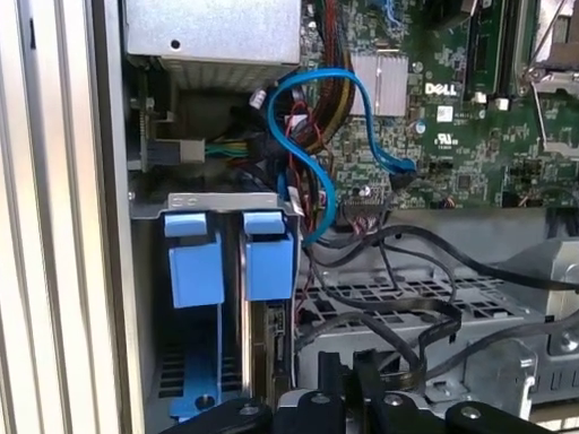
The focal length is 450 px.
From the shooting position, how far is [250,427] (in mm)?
100

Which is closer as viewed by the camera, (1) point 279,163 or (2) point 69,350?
(1) point 279,163

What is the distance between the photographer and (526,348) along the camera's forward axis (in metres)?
0.23

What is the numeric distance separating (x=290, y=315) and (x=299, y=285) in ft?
0.46

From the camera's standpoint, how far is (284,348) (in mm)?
207

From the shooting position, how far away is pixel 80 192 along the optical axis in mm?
316

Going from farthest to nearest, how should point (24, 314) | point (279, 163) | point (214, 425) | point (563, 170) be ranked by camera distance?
point (563, 170) → point (24, 314) → point (279, 163) → point (214, 425)

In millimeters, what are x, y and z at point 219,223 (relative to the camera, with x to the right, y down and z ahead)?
(-30, 3, 195)

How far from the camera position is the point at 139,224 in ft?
0.60

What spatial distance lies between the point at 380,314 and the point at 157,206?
0.17 m

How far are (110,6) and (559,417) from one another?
37.2 centimetres

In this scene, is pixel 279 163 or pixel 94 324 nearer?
pixel 279 163

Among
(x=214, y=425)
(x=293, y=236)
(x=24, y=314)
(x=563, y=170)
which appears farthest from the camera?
(x=563, y=170)

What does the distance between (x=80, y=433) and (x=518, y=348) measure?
0.32 meters

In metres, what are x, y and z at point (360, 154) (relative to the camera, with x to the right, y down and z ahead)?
(0.053, -0.046, 0.332)

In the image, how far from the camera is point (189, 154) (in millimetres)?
229

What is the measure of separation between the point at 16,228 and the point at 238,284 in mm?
197

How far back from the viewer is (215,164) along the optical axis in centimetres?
27.1

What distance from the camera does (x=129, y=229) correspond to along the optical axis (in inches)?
6.58

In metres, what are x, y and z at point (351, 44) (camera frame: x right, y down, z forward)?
(0.043, -0.120, 0.314)

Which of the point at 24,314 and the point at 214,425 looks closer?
the point at 214,425

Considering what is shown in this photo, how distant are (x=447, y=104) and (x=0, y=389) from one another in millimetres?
392

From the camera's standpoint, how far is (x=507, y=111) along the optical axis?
1.153 ft
